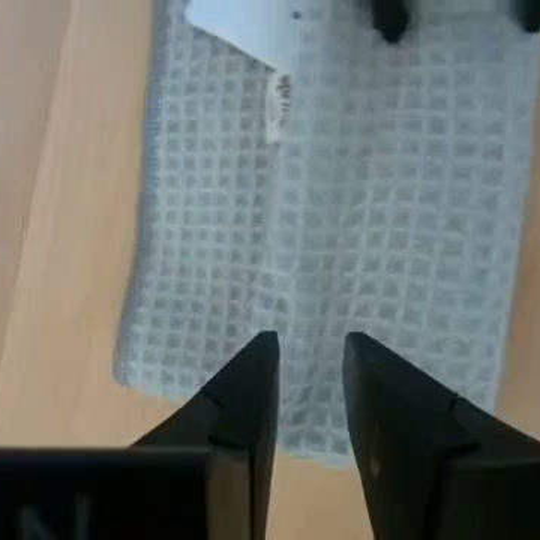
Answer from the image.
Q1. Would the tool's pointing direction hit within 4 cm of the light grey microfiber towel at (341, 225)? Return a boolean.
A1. True

